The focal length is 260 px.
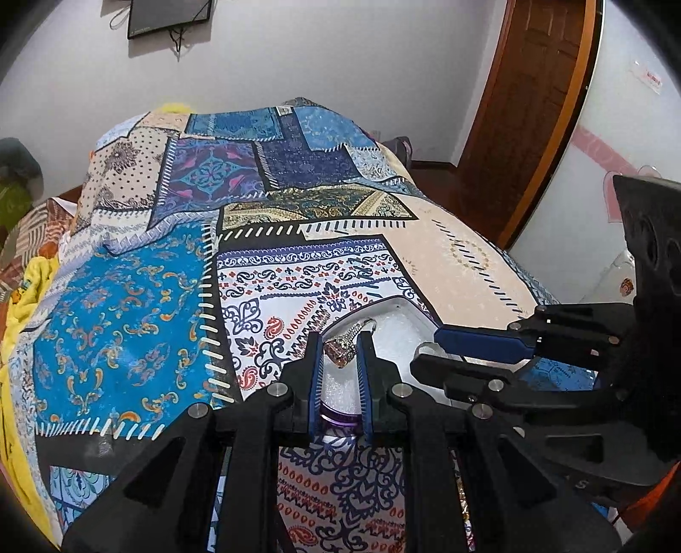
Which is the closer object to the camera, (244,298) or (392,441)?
(392,441)

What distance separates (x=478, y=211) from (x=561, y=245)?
917mm

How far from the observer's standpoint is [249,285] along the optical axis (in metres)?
0.200

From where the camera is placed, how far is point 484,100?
1.462 meters

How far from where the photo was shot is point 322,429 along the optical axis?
0.131 m

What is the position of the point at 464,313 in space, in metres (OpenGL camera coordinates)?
(0.117, -0.037, -0.228)

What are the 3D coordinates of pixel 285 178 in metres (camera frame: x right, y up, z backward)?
(-0.104, 0.178, -0.457)

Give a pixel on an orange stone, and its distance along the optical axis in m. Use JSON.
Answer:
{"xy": [341, 351], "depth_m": 0.152}

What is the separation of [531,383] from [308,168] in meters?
0.533

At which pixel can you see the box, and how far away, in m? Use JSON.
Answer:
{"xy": [409, 309], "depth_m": 0.180}

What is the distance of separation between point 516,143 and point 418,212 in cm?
170.8

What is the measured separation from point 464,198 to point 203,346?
2.019m

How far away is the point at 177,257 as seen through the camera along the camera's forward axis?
0.765 ft

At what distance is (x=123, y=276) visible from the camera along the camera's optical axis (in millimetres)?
193

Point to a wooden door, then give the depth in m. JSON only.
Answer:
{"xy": [532, 106], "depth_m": 1.120}

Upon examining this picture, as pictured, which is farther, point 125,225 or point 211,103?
point 211,103

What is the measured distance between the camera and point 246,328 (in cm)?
17.8

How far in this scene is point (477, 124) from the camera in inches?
63.50

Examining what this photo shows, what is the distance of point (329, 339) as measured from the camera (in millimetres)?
154

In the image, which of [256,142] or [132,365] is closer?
[132,365]
